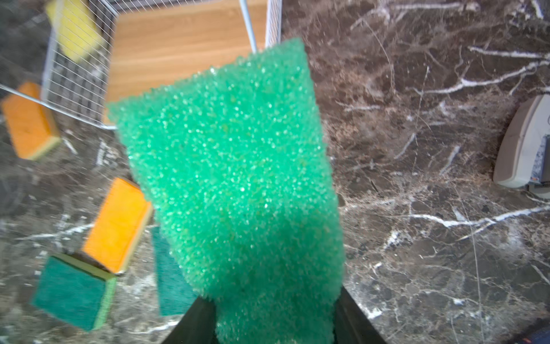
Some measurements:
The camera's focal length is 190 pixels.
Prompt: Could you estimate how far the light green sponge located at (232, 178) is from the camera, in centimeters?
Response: 6.2 centimeters

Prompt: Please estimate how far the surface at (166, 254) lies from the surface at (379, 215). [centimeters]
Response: 29.9 centimeters

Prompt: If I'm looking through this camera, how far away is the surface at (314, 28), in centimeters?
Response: 29.9 centimeters

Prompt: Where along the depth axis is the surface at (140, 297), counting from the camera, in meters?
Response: 0.293 meters

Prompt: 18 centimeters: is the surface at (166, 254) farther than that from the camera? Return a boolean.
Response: true

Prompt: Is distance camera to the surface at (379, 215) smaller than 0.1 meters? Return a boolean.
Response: false

